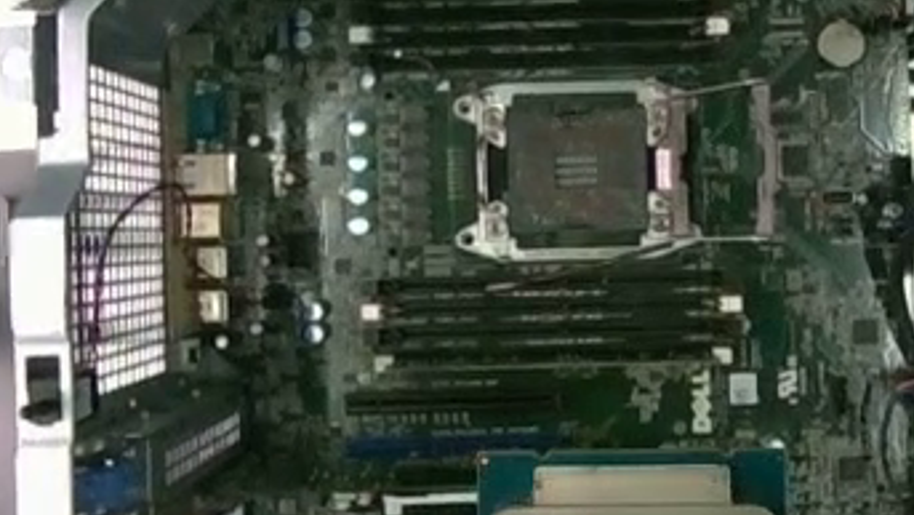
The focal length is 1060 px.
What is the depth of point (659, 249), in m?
0.451
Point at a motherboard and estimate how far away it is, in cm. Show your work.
Pixel: (536, 206)
Edges: (177, 320), (875, 305)
Size in the image = √((875 - 177)² + (320 - 305)²) = 698 px
Physical size ≈ 29.2 cm
Depth = focal length · physical size / size in the image = 1060 · 29.2 / 698 = 44.3 cm
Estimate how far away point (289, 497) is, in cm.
44.8
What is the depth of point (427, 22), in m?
0.450
